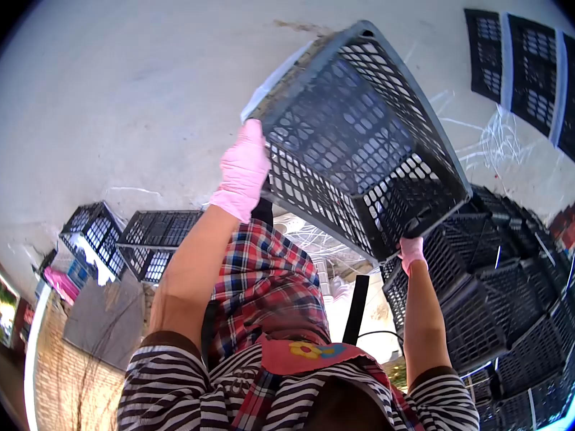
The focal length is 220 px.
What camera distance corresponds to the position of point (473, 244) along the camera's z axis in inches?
26.73

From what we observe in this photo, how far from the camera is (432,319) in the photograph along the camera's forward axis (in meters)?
0.290

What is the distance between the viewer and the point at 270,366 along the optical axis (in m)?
0.189

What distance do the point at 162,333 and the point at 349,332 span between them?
13.86 inches

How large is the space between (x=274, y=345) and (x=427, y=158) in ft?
2.108

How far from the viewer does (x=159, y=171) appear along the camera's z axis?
0.978 metres

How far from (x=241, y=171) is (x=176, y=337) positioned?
0.237 m

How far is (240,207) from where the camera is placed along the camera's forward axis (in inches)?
12.25

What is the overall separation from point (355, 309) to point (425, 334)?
0.556 ft

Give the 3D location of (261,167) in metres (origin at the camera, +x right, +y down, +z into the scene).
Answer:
(-0.039, -0.070, 0.320)

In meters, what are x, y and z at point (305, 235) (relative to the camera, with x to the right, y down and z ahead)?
(0.109, 0.118, 1.308)

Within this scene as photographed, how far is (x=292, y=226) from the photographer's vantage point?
3.883ft

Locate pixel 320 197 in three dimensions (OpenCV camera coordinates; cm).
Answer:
(8.3, -4.6, 55.9)

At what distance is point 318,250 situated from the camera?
4.667ft

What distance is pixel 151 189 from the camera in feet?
3.429

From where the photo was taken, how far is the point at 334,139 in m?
0.613

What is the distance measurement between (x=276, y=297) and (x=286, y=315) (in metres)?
0.047
